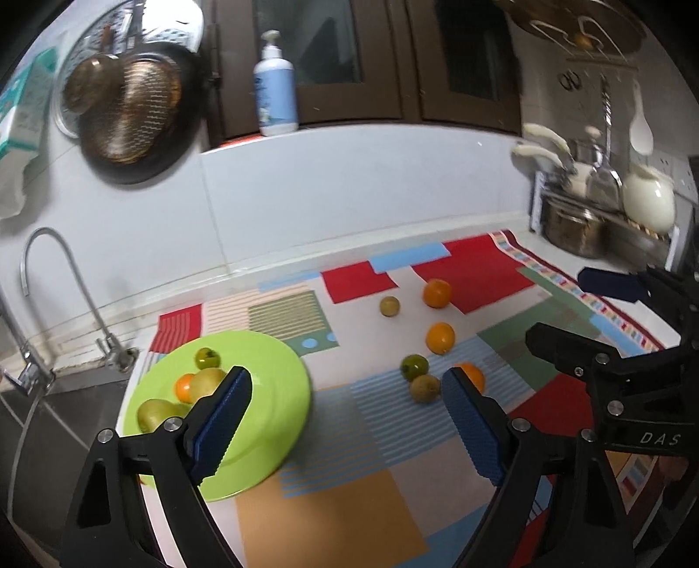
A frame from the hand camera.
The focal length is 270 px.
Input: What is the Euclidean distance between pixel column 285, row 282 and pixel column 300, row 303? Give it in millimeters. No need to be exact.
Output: The distance is about 58mm.
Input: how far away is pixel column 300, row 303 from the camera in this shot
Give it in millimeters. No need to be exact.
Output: 399mm or so.
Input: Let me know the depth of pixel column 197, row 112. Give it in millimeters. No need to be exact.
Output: I'd estimate 267mm.
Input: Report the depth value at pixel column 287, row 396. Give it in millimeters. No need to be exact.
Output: Roughly 239mm.
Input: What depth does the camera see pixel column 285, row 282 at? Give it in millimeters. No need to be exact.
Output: Around 435mm.
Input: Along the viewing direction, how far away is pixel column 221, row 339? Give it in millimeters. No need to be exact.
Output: Estimated at 317mm.
